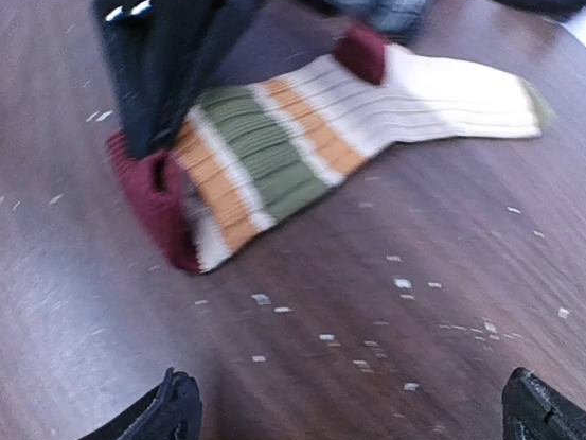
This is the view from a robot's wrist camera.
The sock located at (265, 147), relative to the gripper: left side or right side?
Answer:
left
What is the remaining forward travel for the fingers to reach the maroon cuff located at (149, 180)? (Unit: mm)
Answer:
57
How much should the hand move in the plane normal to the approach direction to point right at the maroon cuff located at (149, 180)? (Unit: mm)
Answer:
78 left, 44 up
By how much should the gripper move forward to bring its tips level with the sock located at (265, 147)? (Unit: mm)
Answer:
98
